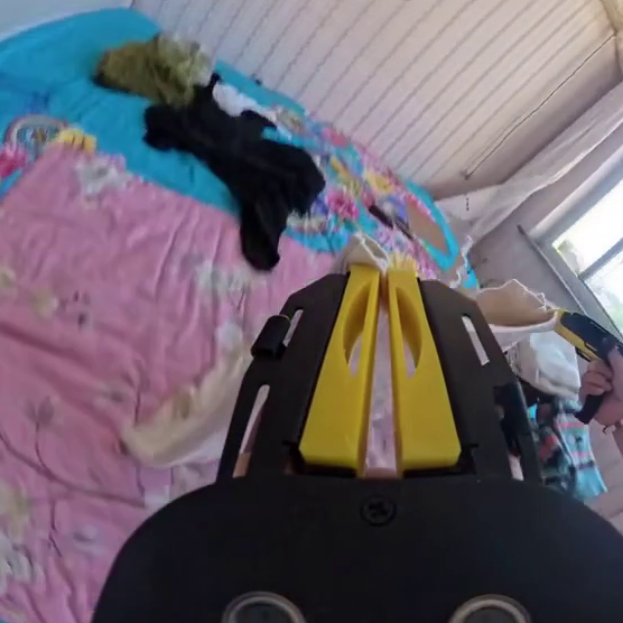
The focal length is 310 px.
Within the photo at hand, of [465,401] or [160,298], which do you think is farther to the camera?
[160,298]

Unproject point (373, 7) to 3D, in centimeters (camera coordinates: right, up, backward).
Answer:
(20.2, 144.1, -103.4)

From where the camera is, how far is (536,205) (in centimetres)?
165.6

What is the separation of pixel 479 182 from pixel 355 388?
2.291 meters

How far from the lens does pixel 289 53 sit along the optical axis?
49.36 inches

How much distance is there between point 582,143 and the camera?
4.086 ft

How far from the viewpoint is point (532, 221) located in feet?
5.494

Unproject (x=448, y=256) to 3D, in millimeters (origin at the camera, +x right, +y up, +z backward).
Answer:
(614, 244, -1308)

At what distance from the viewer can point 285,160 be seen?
0.811 metres

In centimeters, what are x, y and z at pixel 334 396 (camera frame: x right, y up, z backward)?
(0.5, -2.1, -7.6)

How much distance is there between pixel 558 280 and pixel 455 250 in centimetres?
78.4

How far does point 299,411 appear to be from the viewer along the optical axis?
0.074 metres

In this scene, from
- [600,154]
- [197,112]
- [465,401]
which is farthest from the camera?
[600,154]

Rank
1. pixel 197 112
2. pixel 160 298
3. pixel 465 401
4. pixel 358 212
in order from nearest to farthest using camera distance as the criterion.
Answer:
pixel 465 401
pixel 160 298
pixel 197 112
pixel 358 212

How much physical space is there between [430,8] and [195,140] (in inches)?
54.93

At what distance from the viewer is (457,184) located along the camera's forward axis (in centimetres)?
187.7

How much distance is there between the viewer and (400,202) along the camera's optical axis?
4.337ft

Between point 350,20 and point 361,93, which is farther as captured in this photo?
point 361,93

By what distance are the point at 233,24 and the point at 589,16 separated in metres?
2.035

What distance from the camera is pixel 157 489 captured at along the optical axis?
30.4 centimetres

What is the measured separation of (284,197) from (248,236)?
0.190m

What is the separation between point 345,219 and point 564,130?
191.4 centimetres

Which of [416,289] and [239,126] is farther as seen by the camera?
[239,126]
